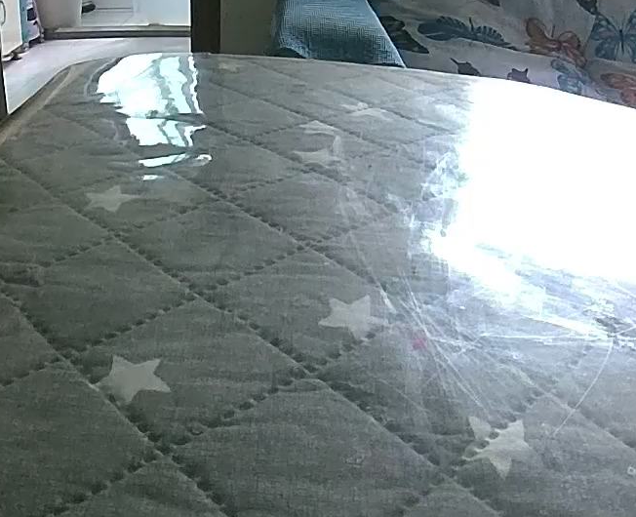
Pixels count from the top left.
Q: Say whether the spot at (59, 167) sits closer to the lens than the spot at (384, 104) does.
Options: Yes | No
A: Yes
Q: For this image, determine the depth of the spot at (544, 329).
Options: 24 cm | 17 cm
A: 24 cm
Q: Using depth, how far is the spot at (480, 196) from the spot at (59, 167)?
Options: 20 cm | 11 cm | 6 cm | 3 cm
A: 20 cm
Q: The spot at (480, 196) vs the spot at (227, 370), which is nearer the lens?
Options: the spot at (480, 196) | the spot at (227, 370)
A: the spot at (227, 370)
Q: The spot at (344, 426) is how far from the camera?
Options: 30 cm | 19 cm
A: 19 cm
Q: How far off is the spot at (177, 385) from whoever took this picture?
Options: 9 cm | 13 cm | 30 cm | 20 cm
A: 20 cm
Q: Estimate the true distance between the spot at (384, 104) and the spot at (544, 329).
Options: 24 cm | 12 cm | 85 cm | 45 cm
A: 24 cm
